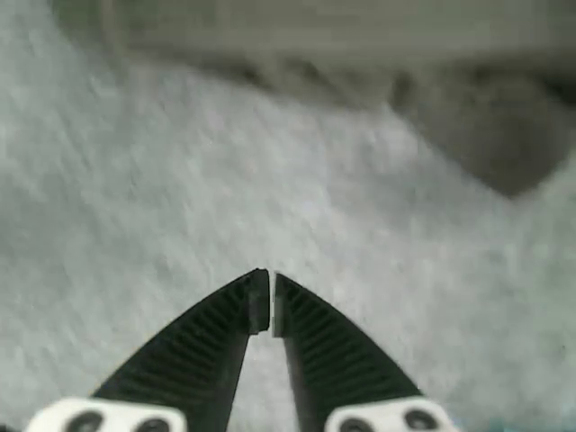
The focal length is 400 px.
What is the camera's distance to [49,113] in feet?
0.50

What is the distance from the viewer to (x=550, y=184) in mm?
161

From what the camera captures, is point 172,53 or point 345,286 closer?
point 172,53

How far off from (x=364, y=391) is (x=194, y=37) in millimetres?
122

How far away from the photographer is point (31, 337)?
0.20 meters

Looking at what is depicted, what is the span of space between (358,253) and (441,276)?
40mm

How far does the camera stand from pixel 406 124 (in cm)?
15.1

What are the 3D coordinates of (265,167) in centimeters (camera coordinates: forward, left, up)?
(16.1, 1.2, 1.9)

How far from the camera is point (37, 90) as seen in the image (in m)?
0.15

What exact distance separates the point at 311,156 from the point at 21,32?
11.1 cm

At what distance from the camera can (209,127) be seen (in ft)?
0.51

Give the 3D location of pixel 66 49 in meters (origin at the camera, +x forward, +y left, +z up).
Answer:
(0.142, 0.081, 0.059)

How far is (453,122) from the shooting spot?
15.0 cm

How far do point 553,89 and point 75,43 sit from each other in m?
0.17

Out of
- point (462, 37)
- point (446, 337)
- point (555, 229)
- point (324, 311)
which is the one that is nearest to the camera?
point (324, 311)

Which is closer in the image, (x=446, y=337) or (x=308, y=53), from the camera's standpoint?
(x=308, y=53)

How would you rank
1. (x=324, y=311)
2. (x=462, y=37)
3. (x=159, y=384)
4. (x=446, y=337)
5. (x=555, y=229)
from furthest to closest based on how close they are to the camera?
(x=446, y=337) → (x=555, y=229) → (x=462, y=37) → (x=324, y=311) → (x=159, y=384)

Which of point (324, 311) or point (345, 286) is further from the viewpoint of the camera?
point (345, 286)

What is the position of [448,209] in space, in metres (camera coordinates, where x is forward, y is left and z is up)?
(0.167, -0.062, 0.003)

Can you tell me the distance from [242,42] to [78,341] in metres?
0.17

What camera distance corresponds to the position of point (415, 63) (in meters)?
0.14

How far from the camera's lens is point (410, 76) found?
14.3cm

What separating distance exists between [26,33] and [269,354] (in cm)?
17.2
